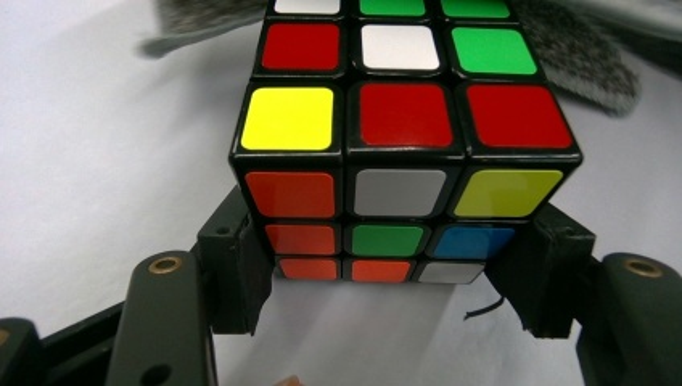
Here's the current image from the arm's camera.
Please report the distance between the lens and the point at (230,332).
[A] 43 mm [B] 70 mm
B
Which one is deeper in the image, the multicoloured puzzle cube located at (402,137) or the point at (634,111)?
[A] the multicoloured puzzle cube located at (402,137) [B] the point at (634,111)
B
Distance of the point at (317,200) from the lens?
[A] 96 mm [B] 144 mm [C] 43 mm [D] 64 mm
D
